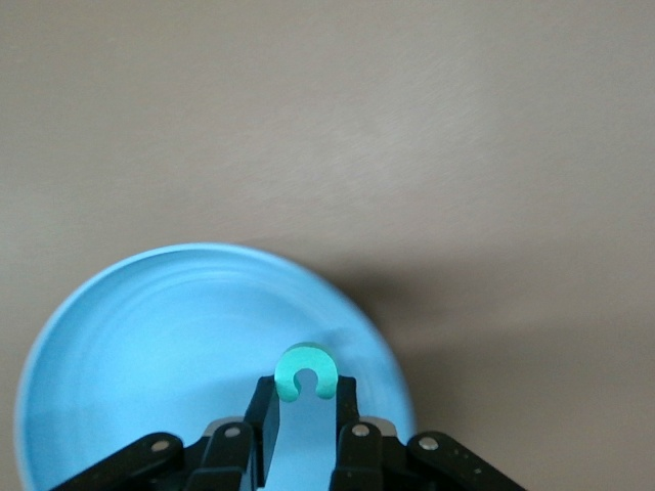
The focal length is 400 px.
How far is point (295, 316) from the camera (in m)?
0.203
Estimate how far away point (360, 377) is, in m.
0.199
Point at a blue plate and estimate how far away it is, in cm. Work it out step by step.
Pixel: (162, 345)
Edges: (22, 380), (374, 330)
Size in pixels = √((374 − 22)² + (380 − 330)²) = 356 px
True size ≈ 17.8 cm
Depth = focal length × true size / size in pixels = 400 × 17.8 / 356 = 20.0 cm
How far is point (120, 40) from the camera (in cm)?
21.0
